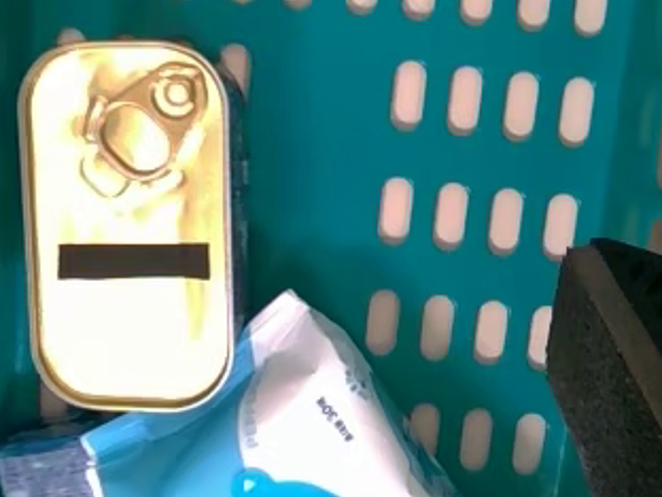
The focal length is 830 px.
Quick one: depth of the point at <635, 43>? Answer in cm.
25.7 cm
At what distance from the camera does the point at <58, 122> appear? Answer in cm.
22.0 cm
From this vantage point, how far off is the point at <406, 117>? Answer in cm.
26.6 cm
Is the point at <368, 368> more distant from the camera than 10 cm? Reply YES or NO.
YES
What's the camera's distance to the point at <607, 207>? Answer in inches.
10.6 in
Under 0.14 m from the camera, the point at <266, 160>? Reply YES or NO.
NO
